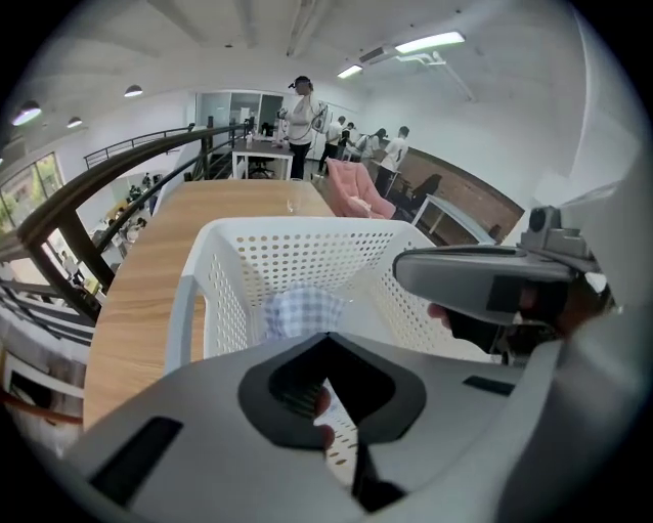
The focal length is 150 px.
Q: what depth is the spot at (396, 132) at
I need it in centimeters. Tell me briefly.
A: In this image, the depth of the spot at (396, 132) is roughly 311.6 centimeters.
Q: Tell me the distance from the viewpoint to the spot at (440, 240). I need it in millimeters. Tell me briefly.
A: The spot at (440, 240) has a depth from the camera of 2637 millimeters.
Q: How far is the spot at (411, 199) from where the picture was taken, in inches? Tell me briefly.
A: The range from the camera to the spot at (411, 199) is 114.2 inches.
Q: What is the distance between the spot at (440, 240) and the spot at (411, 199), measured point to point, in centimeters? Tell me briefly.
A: From the spot at (440, 240) to the spot at (411, 199) it is 103.9 centimeters.
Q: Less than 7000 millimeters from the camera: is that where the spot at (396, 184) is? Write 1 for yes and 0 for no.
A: 1
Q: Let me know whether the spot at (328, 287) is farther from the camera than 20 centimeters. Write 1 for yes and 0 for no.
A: 1
